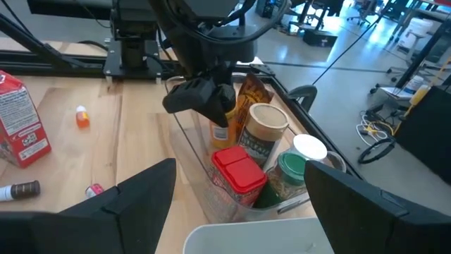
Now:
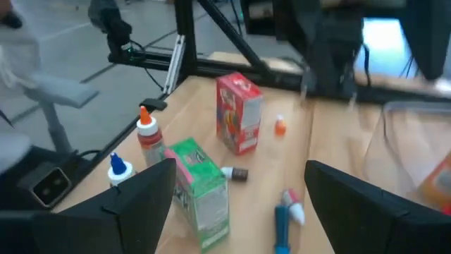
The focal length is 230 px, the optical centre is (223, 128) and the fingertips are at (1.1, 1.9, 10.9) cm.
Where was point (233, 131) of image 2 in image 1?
[3, 139]
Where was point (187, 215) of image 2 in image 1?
out of view
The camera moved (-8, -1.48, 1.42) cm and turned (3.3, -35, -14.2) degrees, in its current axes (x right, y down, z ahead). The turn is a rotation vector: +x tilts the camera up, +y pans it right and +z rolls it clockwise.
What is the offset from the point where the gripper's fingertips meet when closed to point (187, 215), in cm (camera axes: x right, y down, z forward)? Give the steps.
Match in image 1: out of view, so can't triangulate
Depth by eye ≈ 24.9 cm
Right of the camera = (x − centre x) × depth / focal length = (187 − 223) × 24.9 / 230 = -3.9 cm
Down from the camera = (y − centre y) × depth / focal length = (215 − 128) × 24.9 / 230 = 9.4 cm
From the fingertips = (right, down, depth) − fingertips = (-3.9, 9.4, 24.9) − (1.1, 1.9, 10.9) = (-5.0, 7.5, 14.0) cm
Would the fingertips close on that exact spot? no
